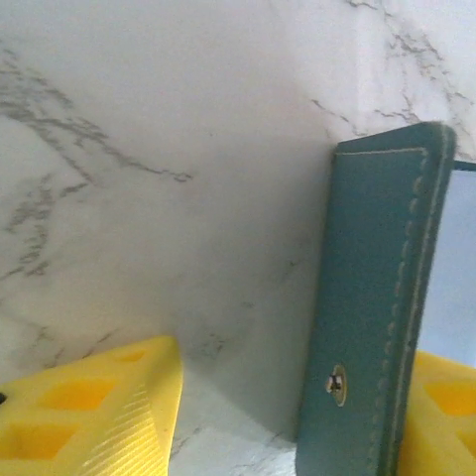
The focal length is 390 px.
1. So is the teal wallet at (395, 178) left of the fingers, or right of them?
Right
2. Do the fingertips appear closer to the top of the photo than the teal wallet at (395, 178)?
No
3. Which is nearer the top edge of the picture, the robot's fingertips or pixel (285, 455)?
The robot's fingertips
